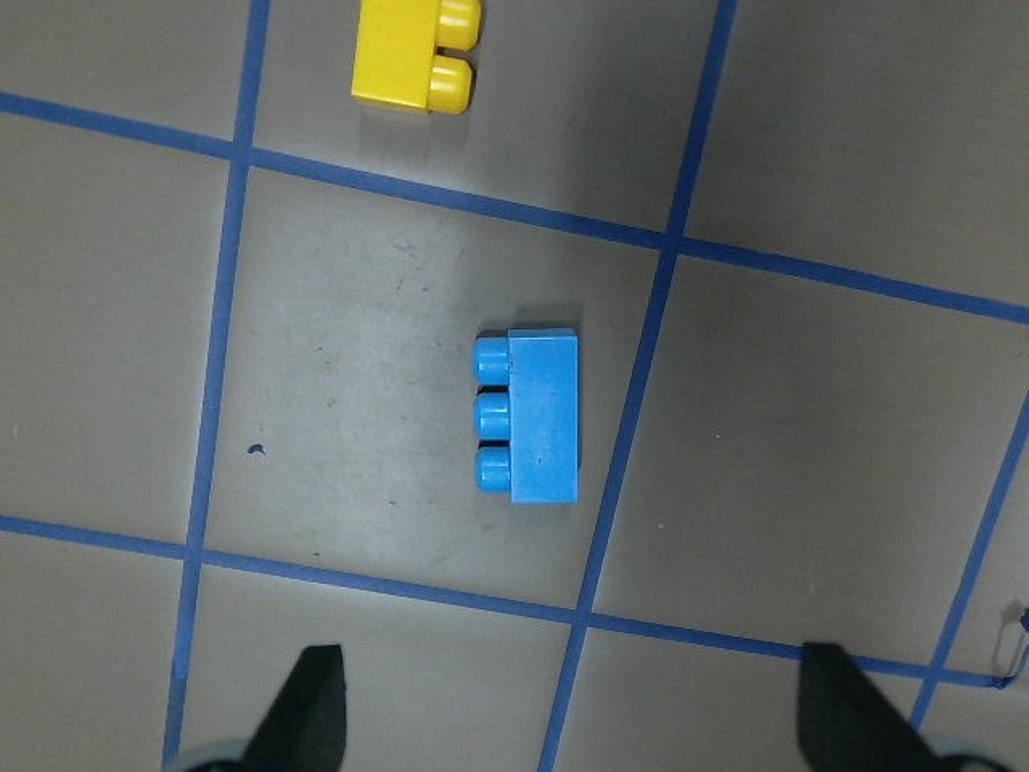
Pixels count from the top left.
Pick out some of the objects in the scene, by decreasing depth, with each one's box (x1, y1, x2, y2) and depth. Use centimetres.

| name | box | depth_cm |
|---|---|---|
| blue toy brick | [473, 330, 579, 503] | 40.9 |
| yellow toy brick | [352, 0, 482, 114] | 36.7 |

